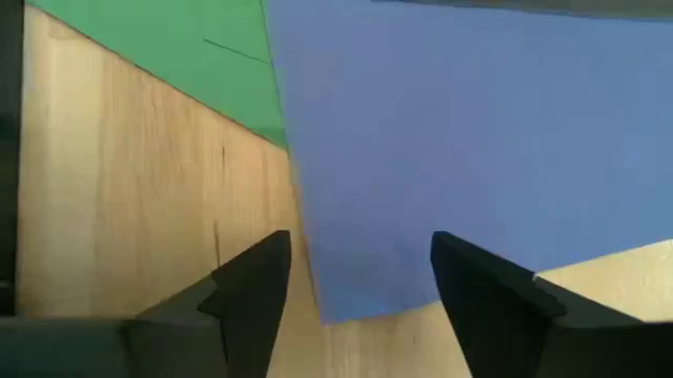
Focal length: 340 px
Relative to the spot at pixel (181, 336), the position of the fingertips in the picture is higher.
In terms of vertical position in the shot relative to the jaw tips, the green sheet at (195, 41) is further up.
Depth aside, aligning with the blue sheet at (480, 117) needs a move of 2 inches right and 1 inch up.
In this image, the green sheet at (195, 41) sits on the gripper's left.
